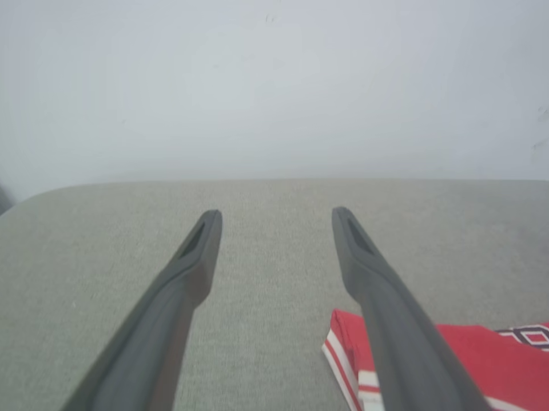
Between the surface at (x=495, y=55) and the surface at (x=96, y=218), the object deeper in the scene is the surface at (x=495, y=55).
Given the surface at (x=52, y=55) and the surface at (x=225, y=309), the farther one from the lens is the surface at (x=52, y=55).
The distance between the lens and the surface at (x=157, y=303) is 70 millimeters.
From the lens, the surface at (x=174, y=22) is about 524 millimeters away.
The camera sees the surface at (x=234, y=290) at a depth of 285 millimeters.
